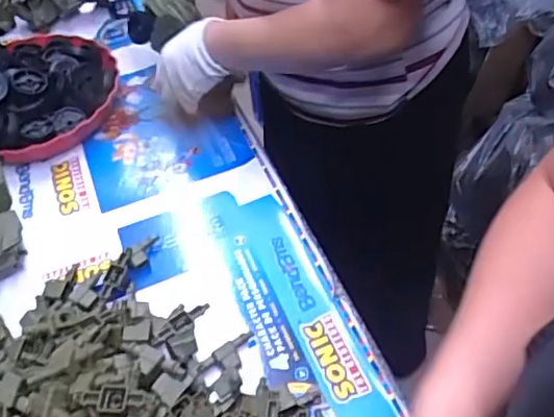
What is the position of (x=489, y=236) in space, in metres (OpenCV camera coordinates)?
(0.140, 0.018, 0.394)

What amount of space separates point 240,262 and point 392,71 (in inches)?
11.08

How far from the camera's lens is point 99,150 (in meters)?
0.803

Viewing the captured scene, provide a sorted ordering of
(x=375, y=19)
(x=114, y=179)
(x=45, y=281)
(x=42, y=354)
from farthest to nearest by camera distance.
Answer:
(x=114, y=179), (x=45, y=281), (x=42, y=354), (x=375, y=19)

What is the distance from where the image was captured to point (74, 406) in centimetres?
51.5

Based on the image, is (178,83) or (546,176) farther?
(178,83)

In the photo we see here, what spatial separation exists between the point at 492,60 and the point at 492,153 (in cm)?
28.2

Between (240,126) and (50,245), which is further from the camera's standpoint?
(240,126)

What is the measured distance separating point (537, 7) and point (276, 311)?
91.3cm

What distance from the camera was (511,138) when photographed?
3.475 ft

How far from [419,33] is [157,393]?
0.467m

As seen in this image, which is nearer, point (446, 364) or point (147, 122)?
point (446, 364)

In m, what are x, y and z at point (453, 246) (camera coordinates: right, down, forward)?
(0.387, 0.081, 1.318)

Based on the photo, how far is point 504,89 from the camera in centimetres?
135.0

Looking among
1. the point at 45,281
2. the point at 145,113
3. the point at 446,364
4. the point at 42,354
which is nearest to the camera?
the point at 446,364

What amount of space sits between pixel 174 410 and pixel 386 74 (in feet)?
1.394

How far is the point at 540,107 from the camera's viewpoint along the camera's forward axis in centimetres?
104.2

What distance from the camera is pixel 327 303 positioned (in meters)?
0.632

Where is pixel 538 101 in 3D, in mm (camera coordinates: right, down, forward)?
(463, -189, 1040)

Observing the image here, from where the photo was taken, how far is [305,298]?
643mm

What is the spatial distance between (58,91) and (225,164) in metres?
0.243

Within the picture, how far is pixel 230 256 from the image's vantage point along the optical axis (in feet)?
2.249

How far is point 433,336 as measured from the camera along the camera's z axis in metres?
1.390
